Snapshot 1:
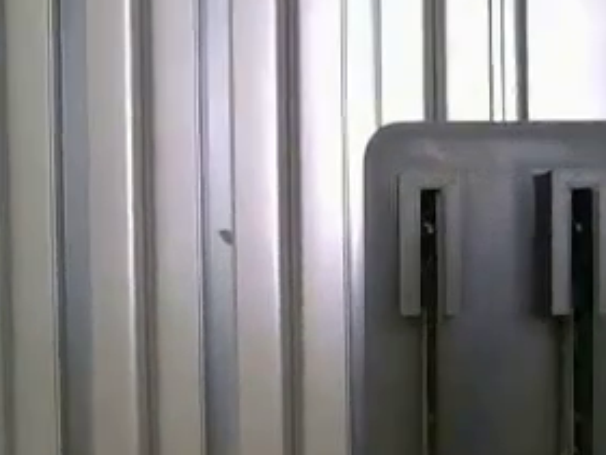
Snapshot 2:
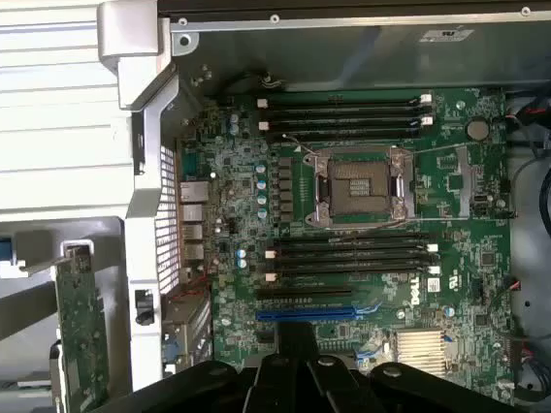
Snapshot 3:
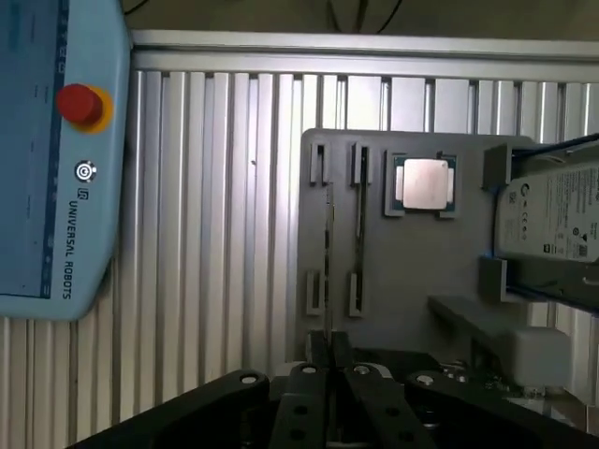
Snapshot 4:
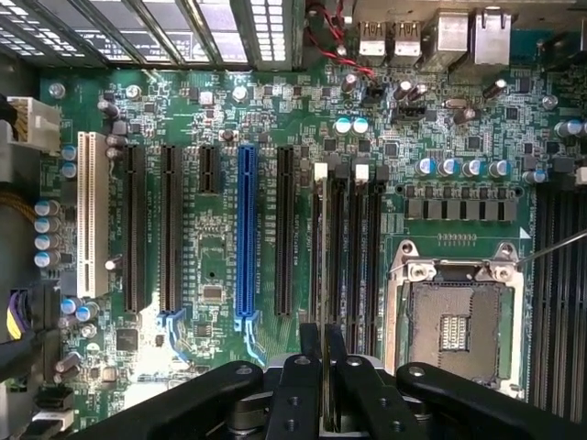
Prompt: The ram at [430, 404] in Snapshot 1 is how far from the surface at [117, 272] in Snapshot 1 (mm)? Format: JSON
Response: {"value_mm": 95}

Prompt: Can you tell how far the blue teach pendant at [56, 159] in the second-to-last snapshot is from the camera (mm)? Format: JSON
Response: {"value_mm": 294}

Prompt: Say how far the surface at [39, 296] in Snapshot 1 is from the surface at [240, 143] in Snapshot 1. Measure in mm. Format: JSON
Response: {"value_mm": 71}

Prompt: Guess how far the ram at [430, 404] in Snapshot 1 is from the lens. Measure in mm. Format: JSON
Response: {"value_mm": 220}

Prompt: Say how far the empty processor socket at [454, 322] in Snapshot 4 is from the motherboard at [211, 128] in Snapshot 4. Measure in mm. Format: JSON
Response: {"value_mm": 172}

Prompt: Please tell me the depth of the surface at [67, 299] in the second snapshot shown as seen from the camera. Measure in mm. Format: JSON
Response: {"value_mm": 299}

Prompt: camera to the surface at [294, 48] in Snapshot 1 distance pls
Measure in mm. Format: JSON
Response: {"value_mm": 242}

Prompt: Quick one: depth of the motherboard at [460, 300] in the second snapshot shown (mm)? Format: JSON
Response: {"value_mm": 362}

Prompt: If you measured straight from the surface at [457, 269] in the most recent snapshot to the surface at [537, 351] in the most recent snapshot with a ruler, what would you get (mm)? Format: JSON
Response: {"value_mm": 66}

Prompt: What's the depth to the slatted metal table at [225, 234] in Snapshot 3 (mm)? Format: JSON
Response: {"value_mm": 337}

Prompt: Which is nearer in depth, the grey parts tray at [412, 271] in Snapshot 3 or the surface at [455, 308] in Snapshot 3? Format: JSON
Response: {"value": "surface at [455, 308] in Snapshot 3"}

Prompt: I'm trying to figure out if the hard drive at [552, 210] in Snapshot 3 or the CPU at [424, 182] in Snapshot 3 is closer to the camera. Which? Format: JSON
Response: {"value": "hard drive"}

